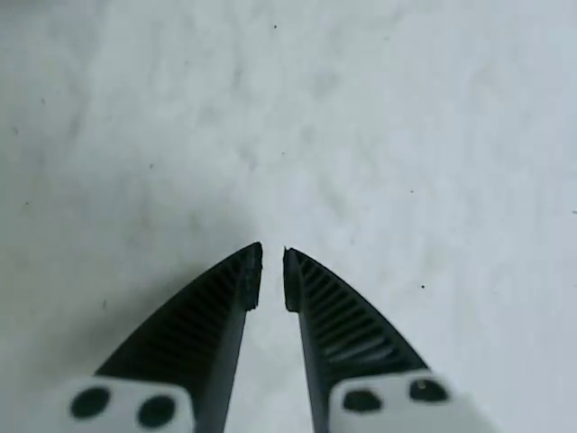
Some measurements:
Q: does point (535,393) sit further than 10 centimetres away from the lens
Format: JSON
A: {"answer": true}
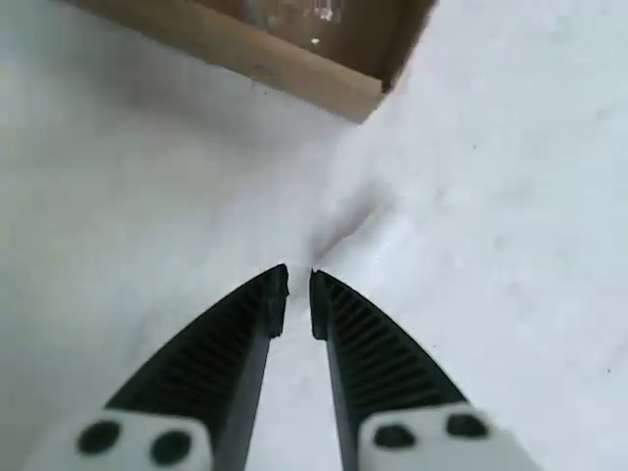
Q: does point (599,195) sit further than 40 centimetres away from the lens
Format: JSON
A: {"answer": false}
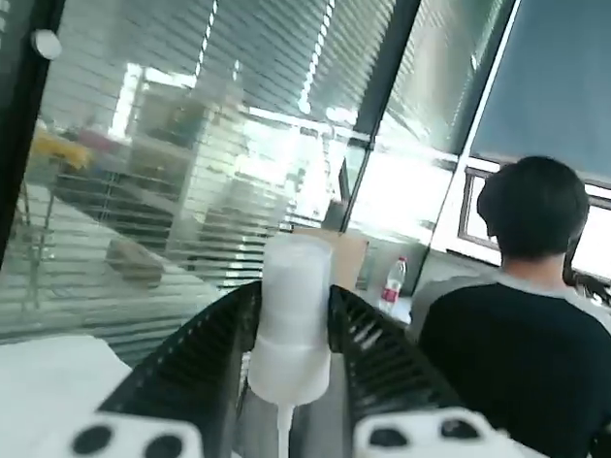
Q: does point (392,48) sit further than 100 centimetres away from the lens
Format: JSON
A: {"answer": true}
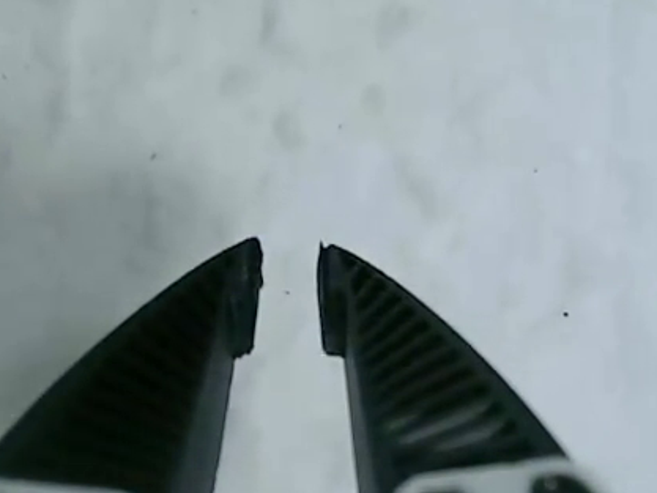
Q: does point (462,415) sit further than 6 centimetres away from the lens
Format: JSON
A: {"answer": true}
